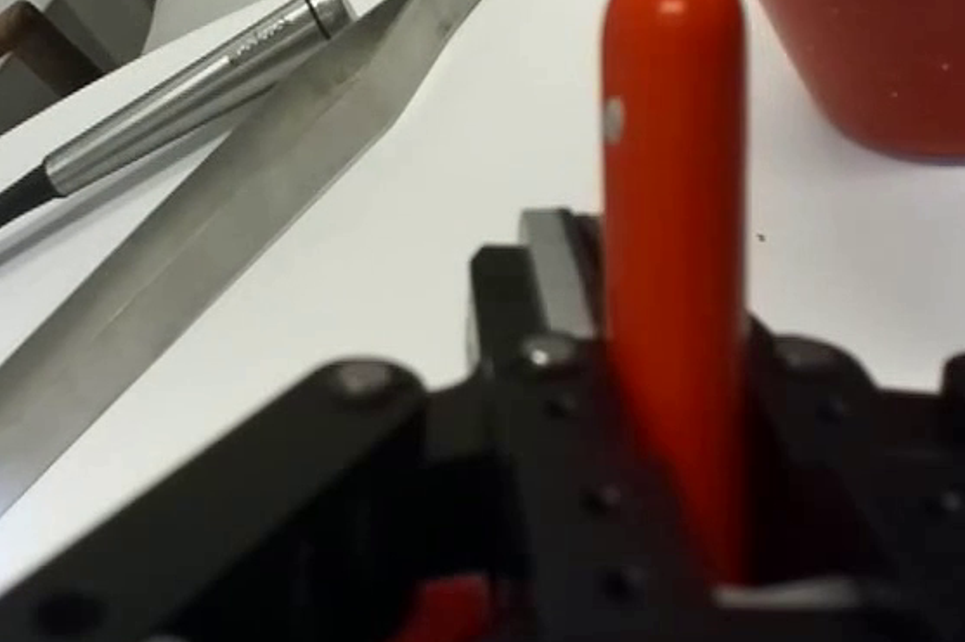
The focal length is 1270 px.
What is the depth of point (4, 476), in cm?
35.2
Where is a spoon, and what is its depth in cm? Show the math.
Location: (674, 184)
Endpoints: (605, 271), (744, 271)
Size in the image = 744 - 605 = 139 px
Actual size ≈ 1.3 cm
Depth = focal length · actual size / size in the image = 1270 · 1.3 / 139 = 11.9 cm
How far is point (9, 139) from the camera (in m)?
0.57
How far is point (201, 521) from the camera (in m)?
0.10
